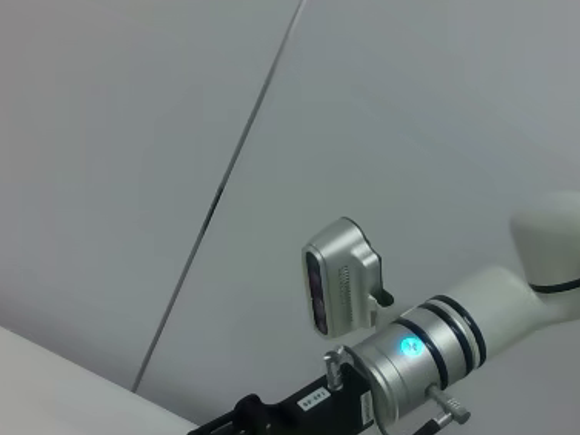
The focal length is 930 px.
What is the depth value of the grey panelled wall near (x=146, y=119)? 83.8 cm
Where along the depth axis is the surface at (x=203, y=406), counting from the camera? 82.9 cm
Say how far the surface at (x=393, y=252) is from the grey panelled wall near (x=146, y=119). 24.8 cm
